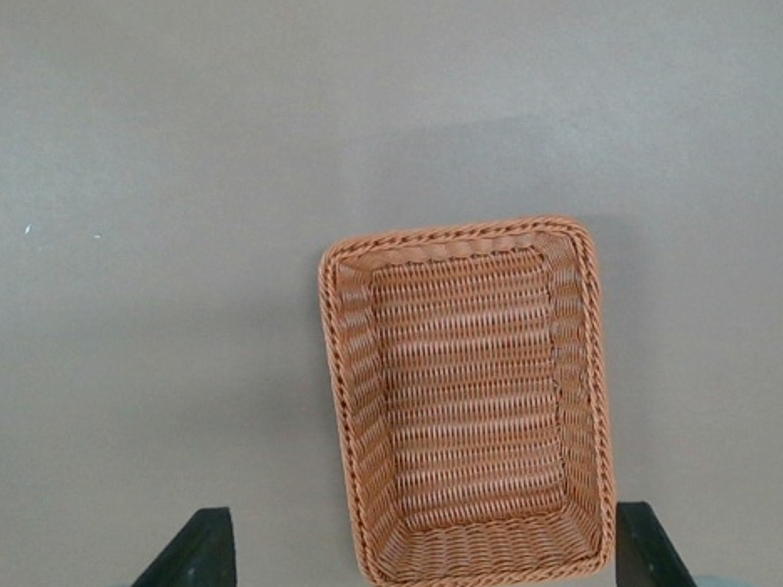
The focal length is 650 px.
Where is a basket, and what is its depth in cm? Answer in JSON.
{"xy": [462, 331], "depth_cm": 63.1}
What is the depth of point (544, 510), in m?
0.652
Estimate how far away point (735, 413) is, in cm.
64.1
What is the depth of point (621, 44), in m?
0.594
